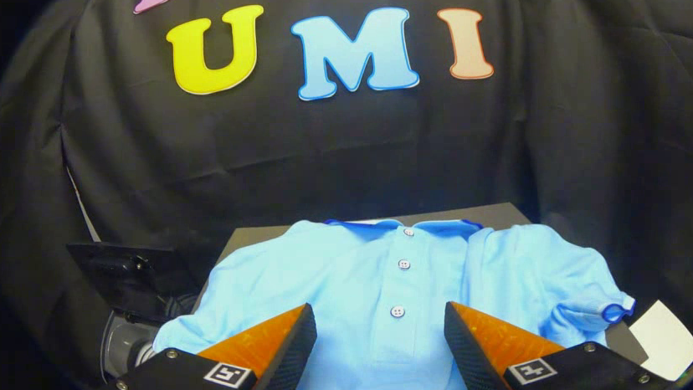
**How far back from the lens is the dark table located at x=503, y=212 in cm? No need to be exact.**
32

**Can you tell if the spot at x=526, y=199 is more than 50 cm away from the camera? Write 1 for yes and 0 for no.**
1

**quick check: the spot at x=572, y=351 or the spot at x=415, y=6 closer to cam?**
spot at x=572, y=351

**Tell me the distance from the viewpoint to the spot at x=353, y=197. I need it in cm. No need to be exact.**
87

**How far into the scene is the spot at x=426, y=166, counting from the camera in cm? No need to be exact.**
84

**Tell me the distance from the viewpoint to the spot at x=337, y=109. I need it in cm. No need to be exact.**
76

**Taking 40 cm as the threshold, is the spot at x=356, y=161 beyond it from the camera? Write 1 for yes and 0 for no.**
1

**Using depth, how far is the spot at x=337, y=109 from the dark table located at x=503, y=212 in cm? No need to be exact.**
59

